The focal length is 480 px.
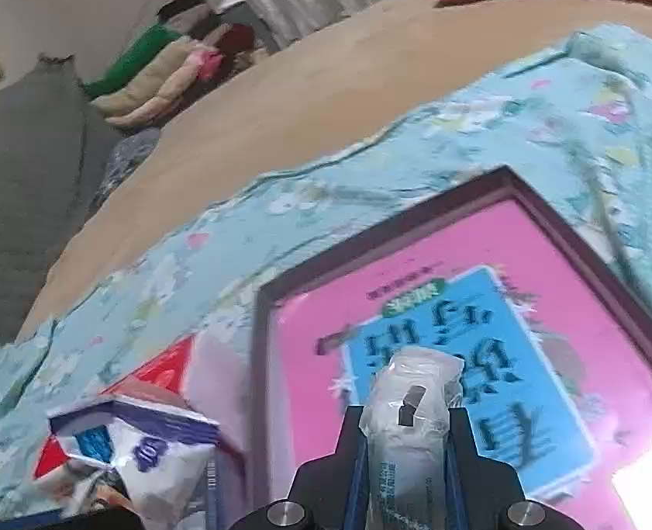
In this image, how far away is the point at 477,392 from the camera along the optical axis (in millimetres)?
247

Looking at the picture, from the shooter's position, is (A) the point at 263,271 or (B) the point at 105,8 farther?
(B) the point at 105,8

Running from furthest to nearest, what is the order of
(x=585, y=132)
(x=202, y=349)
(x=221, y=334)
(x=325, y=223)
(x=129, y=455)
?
(x=325, y=223), (x=221, y=334), (x=585, y=132), (x=202, y=349), (x=129, y=455)

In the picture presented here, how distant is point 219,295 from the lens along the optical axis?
1.693ft

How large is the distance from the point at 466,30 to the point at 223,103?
2.769 feet

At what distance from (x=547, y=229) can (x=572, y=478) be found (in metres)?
0.18

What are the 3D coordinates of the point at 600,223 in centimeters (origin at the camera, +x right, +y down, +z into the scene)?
(18.1, -3.1, 28.1)

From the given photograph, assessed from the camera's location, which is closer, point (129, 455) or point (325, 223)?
point (129, 455)

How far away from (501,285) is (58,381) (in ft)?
2.01

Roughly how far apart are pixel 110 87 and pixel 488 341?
2.04 m

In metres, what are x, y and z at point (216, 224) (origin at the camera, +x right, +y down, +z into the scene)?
(-0.154, -0.057, 0.661)

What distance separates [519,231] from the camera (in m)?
0.32

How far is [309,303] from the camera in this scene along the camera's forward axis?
382 millimetres

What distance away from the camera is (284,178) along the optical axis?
0.65 m

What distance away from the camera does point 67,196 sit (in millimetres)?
1349

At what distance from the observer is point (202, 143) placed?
1.12m

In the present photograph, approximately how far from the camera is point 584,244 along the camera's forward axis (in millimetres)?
248

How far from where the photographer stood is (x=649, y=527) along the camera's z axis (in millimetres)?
145

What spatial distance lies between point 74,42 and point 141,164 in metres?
1.74

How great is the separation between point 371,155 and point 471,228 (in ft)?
0.79

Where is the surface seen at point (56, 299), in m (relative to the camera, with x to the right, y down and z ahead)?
(-0.562, 0.059, 0.879)

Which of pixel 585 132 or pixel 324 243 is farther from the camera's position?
pixel 324 243

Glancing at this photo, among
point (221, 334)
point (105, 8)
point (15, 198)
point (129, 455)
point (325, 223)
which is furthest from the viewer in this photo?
point (105, 8)
